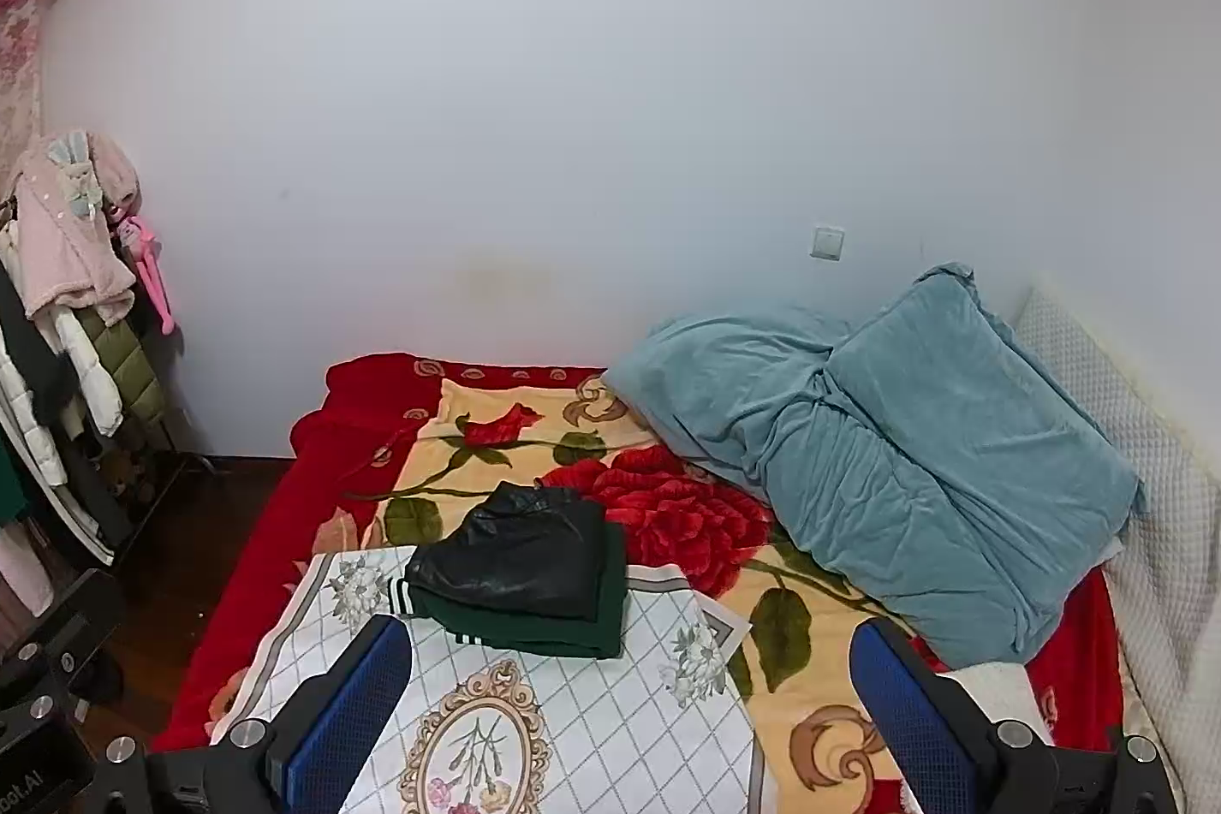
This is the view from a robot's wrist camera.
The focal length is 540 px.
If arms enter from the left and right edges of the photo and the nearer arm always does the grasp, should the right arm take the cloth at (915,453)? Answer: Yes
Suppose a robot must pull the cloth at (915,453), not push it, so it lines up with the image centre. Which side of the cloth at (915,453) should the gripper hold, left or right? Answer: Left
